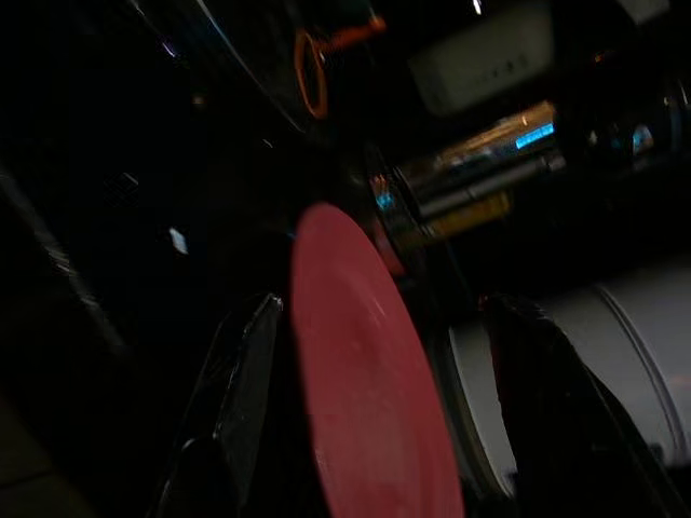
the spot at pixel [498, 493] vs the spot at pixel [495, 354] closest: the spot at pixel [495, 354]
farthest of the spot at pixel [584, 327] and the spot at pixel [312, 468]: the spot at pixel [584, 327]
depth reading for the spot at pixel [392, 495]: 20.7cm
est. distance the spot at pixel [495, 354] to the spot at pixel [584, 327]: 48.0cm
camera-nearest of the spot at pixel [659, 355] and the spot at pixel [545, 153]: the spot at pixel [545, 153]
